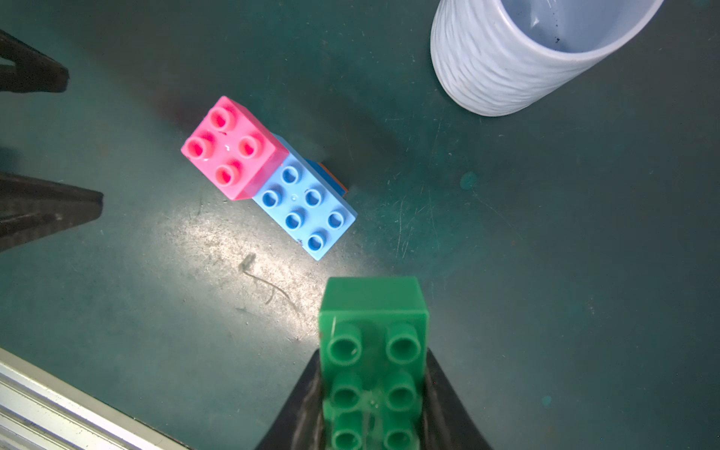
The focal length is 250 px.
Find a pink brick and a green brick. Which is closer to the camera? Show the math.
Pink brick: pixel (236, 152), depth ≈ 11.8 cm
Green brick: pixel (373, 316), depth ≈ 6.8 cm
Depths: 6.8 < 11.8
Closer to the camera: green brick
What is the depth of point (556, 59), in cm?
12.2
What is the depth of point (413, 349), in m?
0.067
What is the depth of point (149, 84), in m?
0.209
